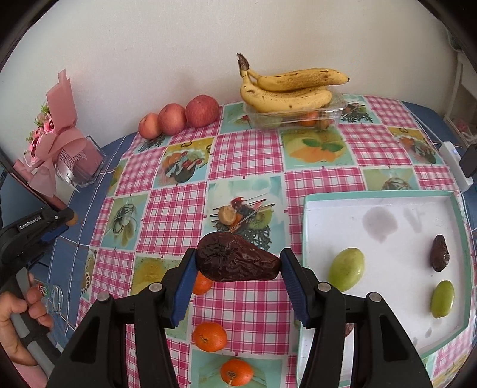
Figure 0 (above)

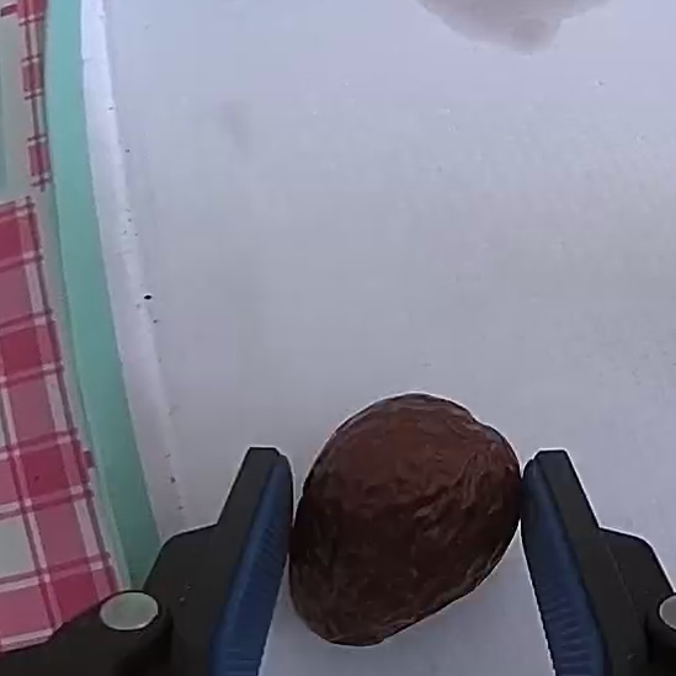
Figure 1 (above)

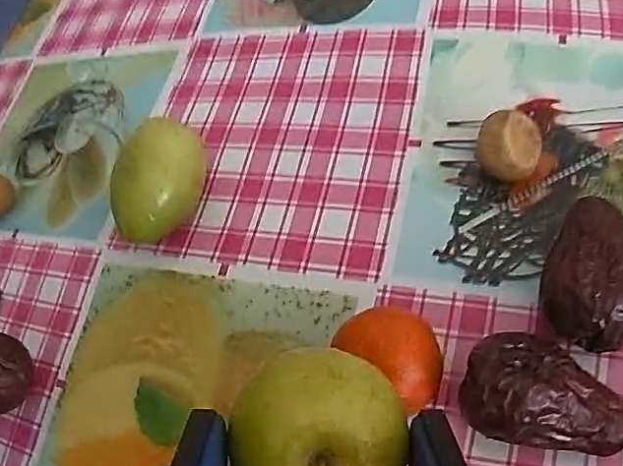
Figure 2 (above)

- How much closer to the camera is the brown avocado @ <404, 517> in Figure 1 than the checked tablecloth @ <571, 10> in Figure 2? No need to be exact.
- 0.13 m.
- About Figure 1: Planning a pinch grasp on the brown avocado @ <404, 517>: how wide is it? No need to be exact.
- 0.03 m.
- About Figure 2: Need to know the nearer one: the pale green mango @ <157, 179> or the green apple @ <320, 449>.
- The green apple.
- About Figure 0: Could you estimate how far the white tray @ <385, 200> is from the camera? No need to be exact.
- 0.19 m.
